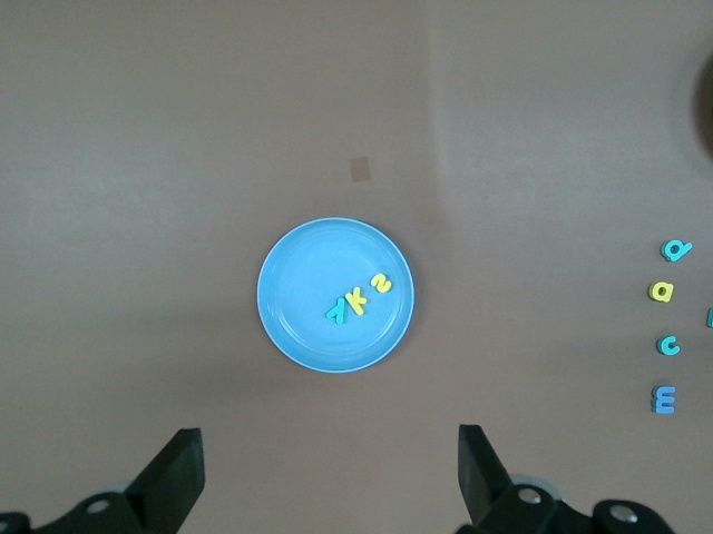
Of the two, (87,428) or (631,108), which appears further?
(87,428)

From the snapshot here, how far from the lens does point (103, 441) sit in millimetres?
592

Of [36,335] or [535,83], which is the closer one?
[535,83]

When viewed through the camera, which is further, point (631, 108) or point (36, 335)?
point (36, 335)

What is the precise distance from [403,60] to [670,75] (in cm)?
33.0

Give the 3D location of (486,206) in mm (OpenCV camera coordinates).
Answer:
(161, -84, 551)

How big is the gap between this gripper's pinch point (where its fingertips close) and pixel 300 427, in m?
0.450

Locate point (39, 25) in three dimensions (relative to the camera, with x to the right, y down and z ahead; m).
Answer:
(-0.406, -0.313, 0.545)

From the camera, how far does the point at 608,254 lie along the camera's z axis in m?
0.552

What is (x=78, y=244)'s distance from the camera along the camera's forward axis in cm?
56.9

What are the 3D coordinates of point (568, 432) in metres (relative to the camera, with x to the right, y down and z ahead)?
(0.279, 0.215, 0.573)

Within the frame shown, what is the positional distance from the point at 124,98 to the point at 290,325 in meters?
0.362

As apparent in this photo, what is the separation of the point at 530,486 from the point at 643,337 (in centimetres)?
55.9

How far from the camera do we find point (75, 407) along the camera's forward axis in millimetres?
589

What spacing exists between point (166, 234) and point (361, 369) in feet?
1.027

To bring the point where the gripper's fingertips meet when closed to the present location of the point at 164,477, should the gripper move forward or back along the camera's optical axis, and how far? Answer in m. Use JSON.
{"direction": "back", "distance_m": 0.045}

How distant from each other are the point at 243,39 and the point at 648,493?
0.800m

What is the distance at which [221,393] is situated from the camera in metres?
0.582

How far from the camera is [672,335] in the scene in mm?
558

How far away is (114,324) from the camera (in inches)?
22.72

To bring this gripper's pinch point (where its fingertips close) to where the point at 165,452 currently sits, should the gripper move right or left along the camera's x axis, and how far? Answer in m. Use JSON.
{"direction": "left", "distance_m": 0.049}

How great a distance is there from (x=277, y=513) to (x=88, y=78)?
632mm

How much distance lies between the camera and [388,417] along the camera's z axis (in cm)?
57.8

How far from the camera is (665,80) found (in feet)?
1.742

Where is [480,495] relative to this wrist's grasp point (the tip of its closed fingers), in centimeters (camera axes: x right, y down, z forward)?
(4.5, 0.1, -4.2)
